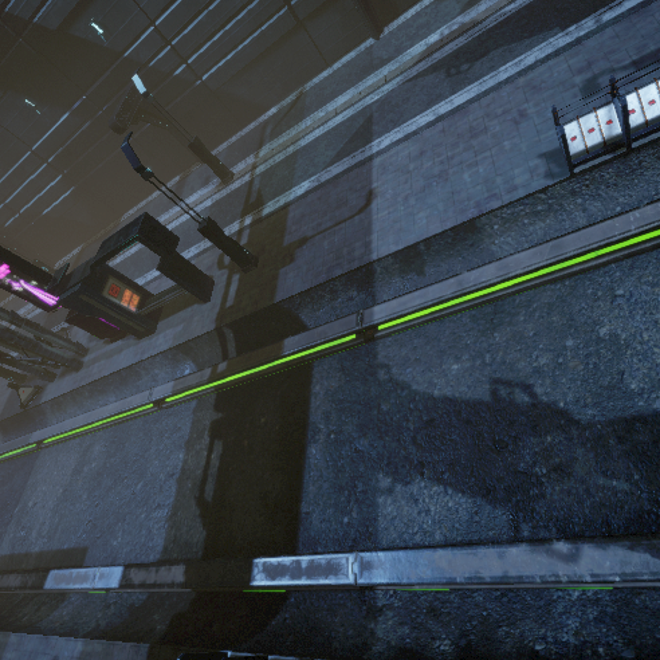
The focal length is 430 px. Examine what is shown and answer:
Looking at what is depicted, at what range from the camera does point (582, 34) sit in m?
12.8

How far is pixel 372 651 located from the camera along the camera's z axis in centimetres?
777

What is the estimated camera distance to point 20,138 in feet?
90.9

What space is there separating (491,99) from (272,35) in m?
13.2

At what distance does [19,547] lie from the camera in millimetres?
19212

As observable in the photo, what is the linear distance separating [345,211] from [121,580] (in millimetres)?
13959

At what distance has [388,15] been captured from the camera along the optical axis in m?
21.0

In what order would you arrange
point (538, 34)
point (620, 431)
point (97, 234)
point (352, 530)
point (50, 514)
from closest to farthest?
point (620, 431) < point (352, 530) < point (538, 34) < point (50, 514) < point (97, 234)

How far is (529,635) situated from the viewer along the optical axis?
6.79 metres

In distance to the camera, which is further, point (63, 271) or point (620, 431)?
point (63, 271)

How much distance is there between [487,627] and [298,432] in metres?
7.13

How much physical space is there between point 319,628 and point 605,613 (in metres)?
5.68

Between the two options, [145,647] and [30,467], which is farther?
[30,467]

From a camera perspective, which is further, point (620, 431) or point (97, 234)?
point (97, 234)

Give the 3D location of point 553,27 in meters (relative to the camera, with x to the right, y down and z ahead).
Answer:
(6.98, -9.33, 13.73)

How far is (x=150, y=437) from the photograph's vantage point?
17.4 m

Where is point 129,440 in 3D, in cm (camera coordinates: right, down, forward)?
(-842, 474, 1830)

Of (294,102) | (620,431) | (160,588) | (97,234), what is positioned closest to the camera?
(620,431)

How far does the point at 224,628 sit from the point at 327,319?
911 cm

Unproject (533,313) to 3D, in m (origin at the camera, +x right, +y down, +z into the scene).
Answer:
(4.99, -0.38, 10.29)

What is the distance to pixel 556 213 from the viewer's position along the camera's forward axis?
10818mm

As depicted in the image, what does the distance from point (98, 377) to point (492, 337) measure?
1804 centimetres

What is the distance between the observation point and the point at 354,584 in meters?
8.67
